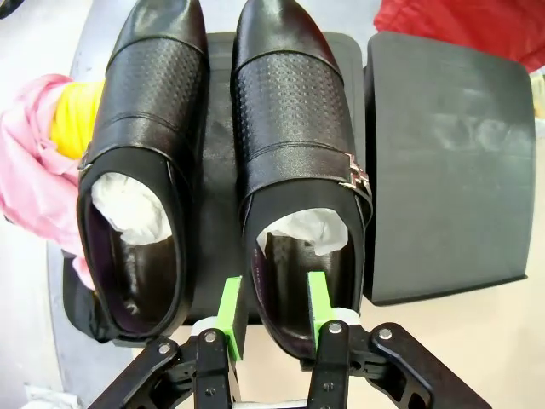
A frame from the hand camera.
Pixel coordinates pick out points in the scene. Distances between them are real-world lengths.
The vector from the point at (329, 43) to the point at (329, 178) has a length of 5.7 inches.
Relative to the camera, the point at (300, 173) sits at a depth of 6.3 inches.
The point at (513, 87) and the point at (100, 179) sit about 15.4 inches from each other.
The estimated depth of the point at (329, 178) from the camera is 6.4 inches.
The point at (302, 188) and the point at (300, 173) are 0.3 inches apart.
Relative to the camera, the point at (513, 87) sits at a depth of 9.6 inches.
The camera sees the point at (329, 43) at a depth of 9.2 inches.
